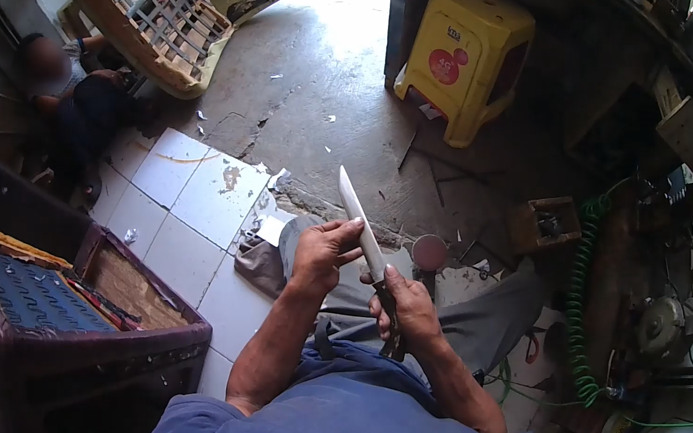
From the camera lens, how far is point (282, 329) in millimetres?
360

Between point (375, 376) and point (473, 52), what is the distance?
787mm

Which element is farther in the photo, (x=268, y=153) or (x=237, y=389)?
(x=268, y=153)

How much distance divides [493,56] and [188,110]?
1.17m

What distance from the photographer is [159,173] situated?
0.94 m

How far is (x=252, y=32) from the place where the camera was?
1.22 metres

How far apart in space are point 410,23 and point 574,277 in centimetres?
96.5

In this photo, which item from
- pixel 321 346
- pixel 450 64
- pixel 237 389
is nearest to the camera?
pixel 237 389

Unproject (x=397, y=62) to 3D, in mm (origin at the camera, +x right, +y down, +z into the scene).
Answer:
(181, -548, 910)

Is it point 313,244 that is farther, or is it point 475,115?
point 475,115

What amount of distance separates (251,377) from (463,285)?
66.9 cm

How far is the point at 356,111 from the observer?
39.81 inches

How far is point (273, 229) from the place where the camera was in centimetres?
86.9

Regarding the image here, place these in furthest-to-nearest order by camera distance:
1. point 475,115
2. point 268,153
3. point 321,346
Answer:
1. point 268,153
2. point 475,115
3. point 321,346

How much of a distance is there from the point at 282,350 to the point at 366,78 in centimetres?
102.8

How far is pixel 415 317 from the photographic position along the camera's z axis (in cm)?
33.9

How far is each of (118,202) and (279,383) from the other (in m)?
1.04

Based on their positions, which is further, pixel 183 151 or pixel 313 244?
pixel 183 151

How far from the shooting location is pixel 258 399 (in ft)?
1.11

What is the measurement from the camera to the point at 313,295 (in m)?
0.37

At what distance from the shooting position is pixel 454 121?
855 mm

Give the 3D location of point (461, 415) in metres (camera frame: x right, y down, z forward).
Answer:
(0.163, 0.290, 0.317)

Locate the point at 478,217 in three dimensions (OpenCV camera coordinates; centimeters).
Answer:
(44.0, 0.7, 88.8)
